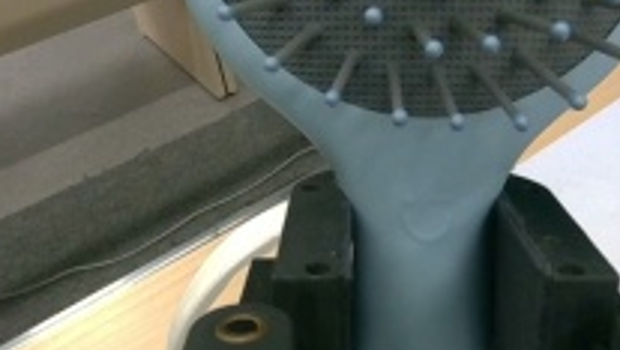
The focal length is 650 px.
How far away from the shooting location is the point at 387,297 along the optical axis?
0.307ft

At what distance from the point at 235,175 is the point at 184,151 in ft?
0.578

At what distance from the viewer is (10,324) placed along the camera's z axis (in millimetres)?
1318

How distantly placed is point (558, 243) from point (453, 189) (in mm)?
16

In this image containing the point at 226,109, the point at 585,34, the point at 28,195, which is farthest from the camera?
the point at 226,109

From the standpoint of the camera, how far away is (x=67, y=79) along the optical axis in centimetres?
202.7

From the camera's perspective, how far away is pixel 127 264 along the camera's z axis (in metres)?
1.395

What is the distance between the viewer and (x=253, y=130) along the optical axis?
5.590ft

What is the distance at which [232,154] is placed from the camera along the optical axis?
64.36 inches

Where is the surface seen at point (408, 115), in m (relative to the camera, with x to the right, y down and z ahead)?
(0.013, -0.008, 0.086)

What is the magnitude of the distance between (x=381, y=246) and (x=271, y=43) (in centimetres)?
3.2

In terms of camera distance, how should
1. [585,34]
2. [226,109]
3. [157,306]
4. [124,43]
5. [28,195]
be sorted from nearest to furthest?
[585,34]
[157,306]
[28,195]
[226,109]
[124,43]

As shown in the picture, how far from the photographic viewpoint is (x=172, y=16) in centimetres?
185.4

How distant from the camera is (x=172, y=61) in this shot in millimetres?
2029

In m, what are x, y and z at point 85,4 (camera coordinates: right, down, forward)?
(-0.498, -0.381, 1.497)

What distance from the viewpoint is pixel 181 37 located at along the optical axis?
1.875 meters

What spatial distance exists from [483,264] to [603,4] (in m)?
0.039

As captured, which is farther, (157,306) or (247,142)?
(247,142)

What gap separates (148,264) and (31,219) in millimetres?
352

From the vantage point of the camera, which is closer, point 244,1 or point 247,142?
point 244,1

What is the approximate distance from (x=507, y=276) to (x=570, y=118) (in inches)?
15.53

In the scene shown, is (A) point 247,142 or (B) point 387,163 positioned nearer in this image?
(B) point 387,163

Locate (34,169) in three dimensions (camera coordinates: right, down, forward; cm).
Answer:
(-69.1, -1.5, 169.9)
